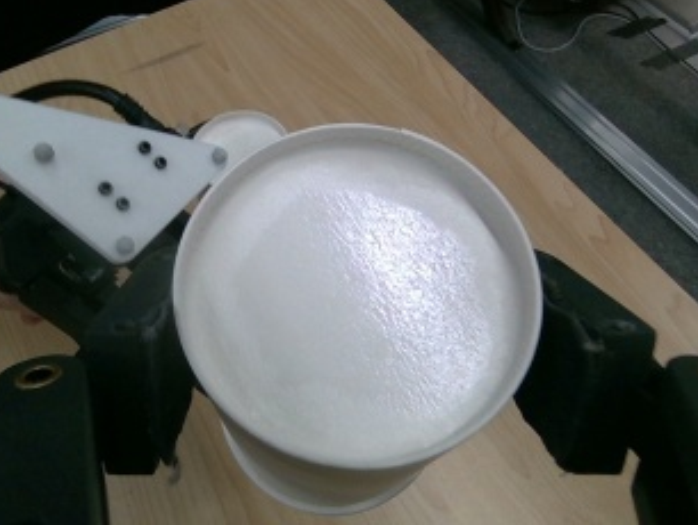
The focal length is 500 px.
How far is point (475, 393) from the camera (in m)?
0.07
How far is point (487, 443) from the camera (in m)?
0.33
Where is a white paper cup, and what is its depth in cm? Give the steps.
Pixel: (356, 279)
Opposite edges: (239, 164), (459, 441)
Apparent size = sqrt((459 - 239)**2 + (441 - 164)**2) = 354 px
Actual size ~ 5.5 cm
Distance from the camera = focal length * actual size / apparent size = 500 * 5.5 / 354 = 7.8 cm
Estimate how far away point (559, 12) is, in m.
1.40
